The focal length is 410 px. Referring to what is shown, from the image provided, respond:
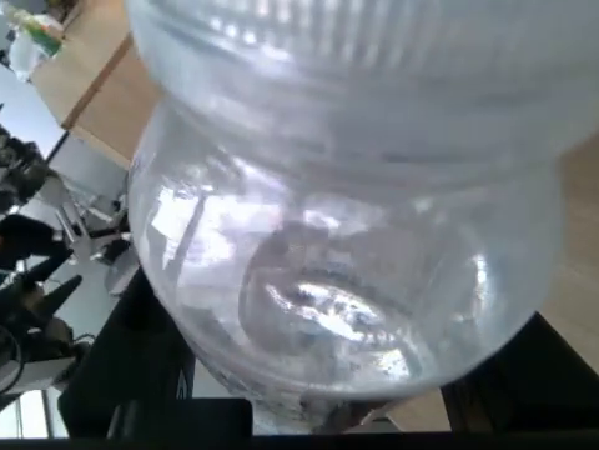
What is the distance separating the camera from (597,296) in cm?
34.7

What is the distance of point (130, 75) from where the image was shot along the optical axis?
2.570ft

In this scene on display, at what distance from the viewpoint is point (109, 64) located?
30.07 inches

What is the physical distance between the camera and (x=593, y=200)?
1.255 ft

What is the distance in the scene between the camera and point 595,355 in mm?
329
